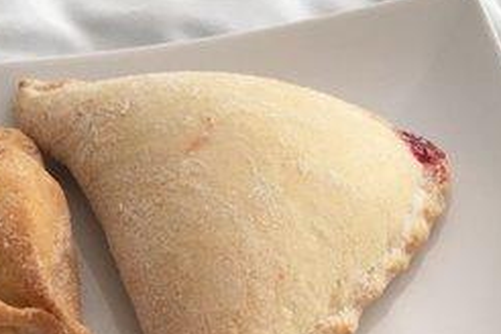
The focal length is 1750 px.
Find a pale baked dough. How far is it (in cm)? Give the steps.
Location: (241, 220)
Endpoints: (25, 82), (359, 314)
Apparent size = sqrt((359 - 25)**2 + (314 - 82)**2) = 407 px
Real size ~ 11.1 cm
Distance = focal length * real size / apparent size = 1750 * 11.1 / 407 = 47.7 cm
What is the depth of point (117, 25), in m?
0.619
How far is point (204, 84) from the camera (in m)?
0.506
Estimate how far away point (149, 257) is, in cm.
47.6
